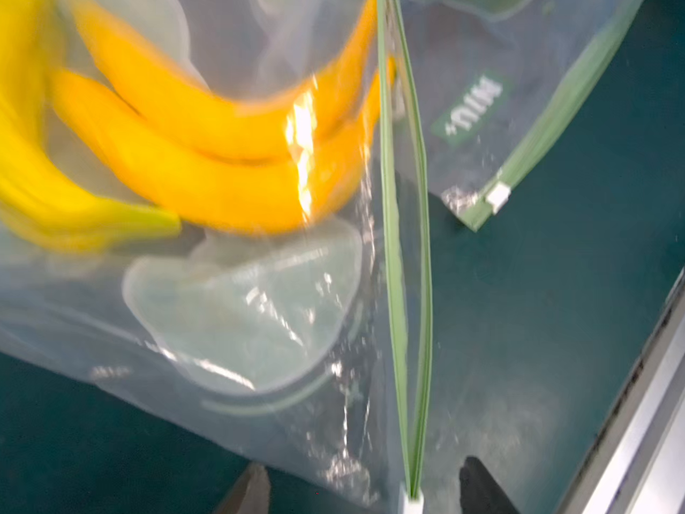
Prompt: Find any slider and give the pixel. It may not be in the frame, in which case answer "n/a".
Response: (411, 510)

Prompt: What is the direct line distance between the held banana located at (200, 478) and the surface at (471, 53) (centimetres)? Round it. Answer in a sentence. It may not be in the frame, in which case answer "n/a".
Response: n/a

